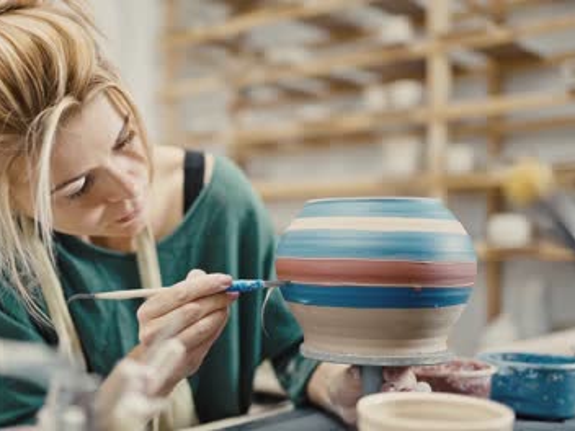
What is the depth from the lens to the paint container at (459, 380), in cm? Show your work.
Opposite edges: (413, 369), (492, 380)
Real size across the line of sight ≈ 9.4 cm
Size in the image = √((492 − 413)² + (380 − 369)²) = 80 px
Focal length ≈ 720 px
Distance from the camera = focal length × real size / size in the image = 720 × 9.4 / 80 = 84.6 cm
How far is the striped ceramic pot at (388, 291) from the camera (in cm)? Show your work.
Opposite edges: (275, 275), (476, 275)
Real size across the line of sight ≈ 20.7 cm
Size in the image = 476 − 275 = 201 px
Distance from the camera = focal length × real size / size in the image = 720 × 20.7 / 201 = 74.1 cm
